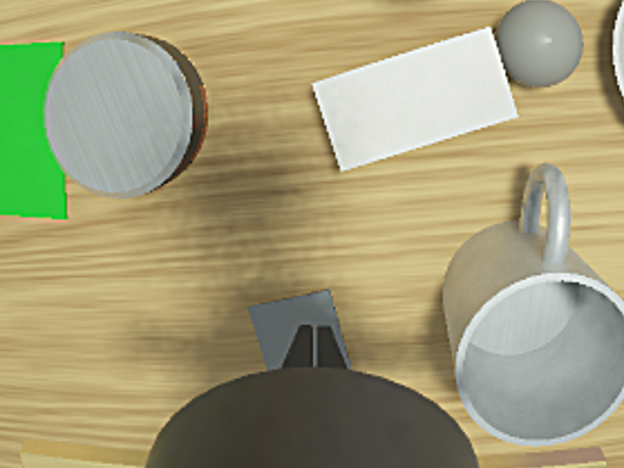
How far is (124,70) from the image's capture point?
29.6 cm

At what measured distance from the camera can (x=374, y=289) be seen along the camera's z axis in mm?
342

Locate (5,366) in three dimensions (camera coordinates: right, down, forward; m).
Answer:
(-0.205, 0.090, 0.390)

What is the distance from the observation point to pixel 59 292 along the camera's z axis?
14.56 inches

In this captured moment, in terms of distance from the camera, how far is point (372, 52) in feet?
1.026

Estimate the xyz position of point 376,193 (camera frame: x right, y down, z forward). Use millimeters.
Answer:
(34, -21, 329)

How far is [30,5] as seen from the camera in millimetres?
330

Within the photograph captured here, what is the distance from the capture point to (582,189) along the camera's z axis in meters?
0.314

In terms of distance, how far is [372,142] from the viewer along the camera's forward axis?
0.285m

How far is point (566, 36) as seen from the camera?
26.0cm
